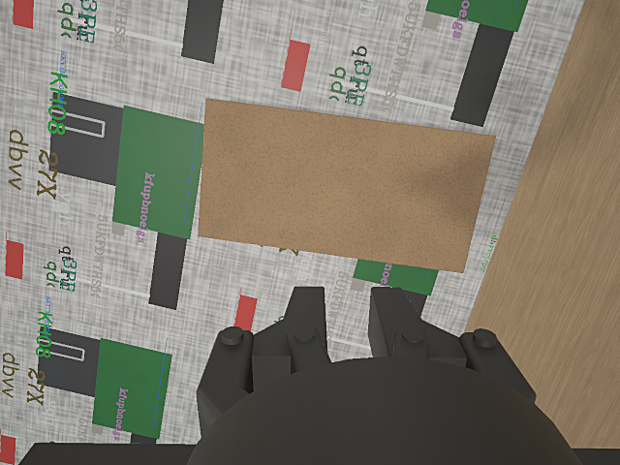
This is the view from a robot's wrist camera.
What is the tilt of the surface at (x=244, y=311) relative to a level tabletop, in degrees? 0 deg
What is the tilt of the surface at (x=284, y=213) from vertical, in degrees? 90 deg
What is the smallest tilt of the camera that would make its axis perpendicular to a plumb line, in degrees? 75 deg
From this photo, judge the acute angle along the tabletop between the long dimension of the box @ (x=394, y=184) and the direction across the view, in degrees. 7 deg
